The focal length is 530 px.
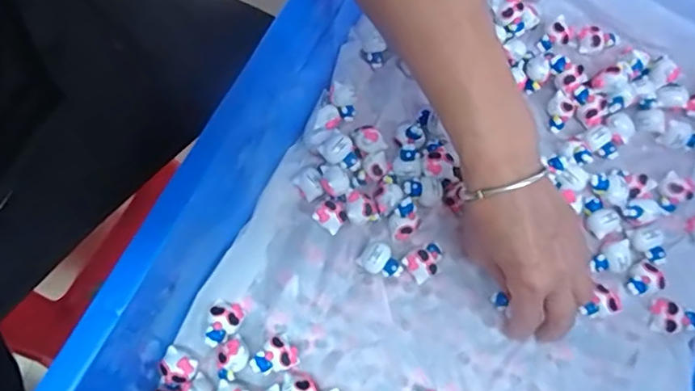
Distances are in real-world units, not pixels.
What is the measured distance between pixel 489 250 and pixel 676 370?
18.0cm

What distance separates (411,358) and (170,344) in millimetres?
179

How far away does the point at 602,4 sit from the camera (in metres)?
0.503

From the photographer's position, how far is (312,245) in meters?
0.434

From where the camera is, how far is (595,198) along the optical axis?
43.9 cm

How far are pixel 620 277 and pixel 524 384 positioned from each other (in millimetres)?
115

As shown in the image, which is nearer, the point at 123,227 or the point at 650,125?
the point at 650,125

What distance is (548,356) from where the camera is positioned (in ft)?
1.328

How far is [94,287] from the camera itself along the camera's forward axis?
799 millimetres

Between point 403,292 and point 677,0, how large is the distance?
36.1 centimetres

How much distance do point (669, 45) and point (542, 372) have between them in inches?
12.93

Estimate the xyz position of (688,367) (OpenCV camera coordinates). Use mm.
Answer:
(254, 128, 396)

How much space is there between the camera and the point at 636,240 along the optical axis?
16.88 inches

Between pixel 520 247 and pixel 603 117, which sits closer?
pixel 520 247

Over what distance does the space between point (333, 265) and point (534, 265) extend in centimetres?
15.6

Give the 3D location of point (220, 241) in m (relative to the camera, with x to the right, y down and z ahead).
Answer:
(-0.100, 0.036, 0.417)

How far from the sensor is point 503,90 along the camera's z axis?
0.331 metres

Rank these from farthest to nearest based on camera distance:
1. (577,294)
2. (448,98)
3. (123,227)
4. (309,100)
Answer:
(123,227) > (309,100) > (577,294) > (448,98)

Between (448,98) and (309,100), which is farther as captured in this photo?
(309,100)

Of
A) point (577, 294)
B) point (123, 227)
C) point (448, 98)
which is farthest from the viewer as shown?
point (123, 227)

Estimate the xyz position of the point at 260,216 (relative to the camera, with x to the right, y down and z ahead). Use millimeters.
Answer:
(-70, 17, 433)

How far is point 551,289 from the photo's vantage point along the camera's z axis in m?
0.342

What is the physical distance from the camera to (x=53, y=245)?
395 millimetres
